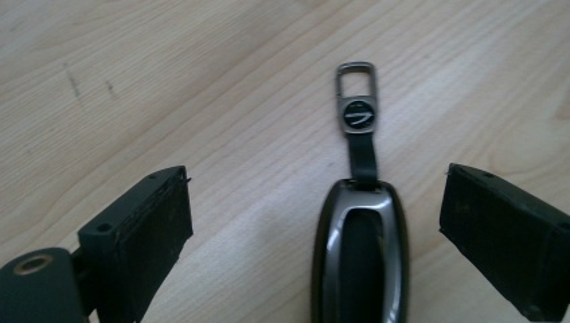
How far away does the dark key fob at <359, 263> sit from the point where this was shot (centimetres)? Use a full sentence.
The dark key fob at <359, 263> sits 12.1 centimetres from the camera.

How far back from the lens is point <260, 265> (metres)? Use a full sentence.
Relative to the camera, point <260, 265> sits at a depth of 0.145 metres.

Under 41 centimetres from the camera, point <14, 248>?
yes

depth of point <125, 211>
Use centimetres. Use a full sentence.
The camera sees point <125, 211> at a depth of 6.7 centimetres.

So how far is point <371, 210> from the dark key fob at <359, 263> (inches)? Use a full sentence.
A straight line from point <371, 210> to the dark key fob at <359, 263> would be 0.9 inches long.

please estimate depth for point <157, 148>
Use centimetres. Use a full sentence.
Point <157, 148> has a depth from the camera of 16.8 centimetres.

